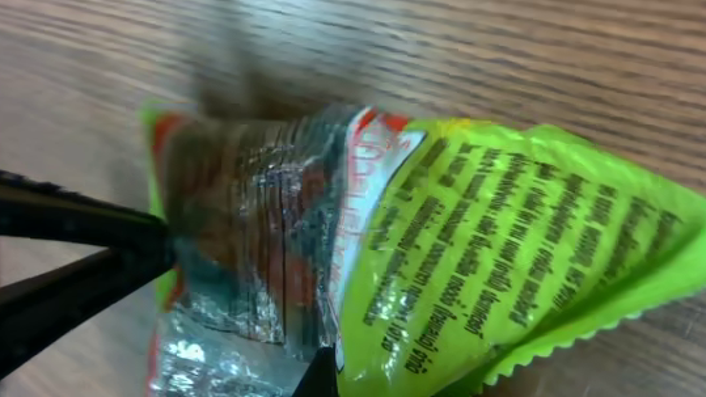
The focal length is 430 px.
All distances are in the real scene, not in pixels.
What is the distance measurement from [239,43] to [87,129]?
8.0 cm

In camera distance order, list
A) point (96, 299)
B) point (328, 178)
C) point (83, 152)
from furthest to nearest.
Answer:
point (83, 152) → point (96, 299) → point (328, 178)

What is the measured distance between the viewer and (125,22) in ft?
0.517

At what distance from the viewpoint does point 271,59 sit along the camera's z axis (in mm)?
130

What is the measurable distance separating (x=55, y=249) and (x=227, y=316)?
11.9 centimetres

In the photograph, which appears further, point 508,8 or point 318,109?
point 318,109

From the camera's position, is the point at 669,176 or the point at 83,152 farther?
the point at 83,152

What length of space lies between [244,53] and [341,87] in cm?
3.7

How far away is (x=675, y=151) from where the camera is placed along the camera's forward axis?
0.087 metres

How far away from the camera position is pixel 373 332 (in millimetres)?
72

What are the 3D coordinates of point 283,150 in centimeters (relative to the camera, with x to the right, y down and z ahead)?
(-1.6, -1.1, 10.2)

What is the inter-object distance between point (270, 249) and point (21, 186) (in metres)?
0.069

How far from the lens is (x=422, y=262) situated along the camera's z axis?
0.248 feet

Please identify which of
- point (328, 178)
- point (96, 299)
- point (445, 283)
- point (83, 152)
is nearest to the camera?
point (445, 283)

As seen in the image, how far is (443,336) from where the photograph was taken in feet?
0.232

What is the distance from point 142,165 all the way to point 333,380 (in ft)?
0.386

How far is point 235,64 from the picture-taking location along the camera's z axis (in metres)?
0.136

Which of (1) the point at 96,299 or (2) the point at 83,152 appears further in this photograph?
(2) the point at 83,152

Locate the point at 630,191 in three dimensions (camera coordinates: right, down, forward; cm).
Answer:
(5.2, -0.1, 7.9)

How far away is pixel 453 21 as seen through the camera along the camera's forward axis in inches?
4.19

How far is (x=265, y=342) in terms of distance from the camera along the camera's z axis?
10.5 centimetres

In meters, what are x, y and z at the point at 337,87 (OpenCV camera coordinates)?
(-0.004, -0.031, 0.121)

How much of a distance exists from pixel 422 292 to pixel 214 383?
0.072 meters
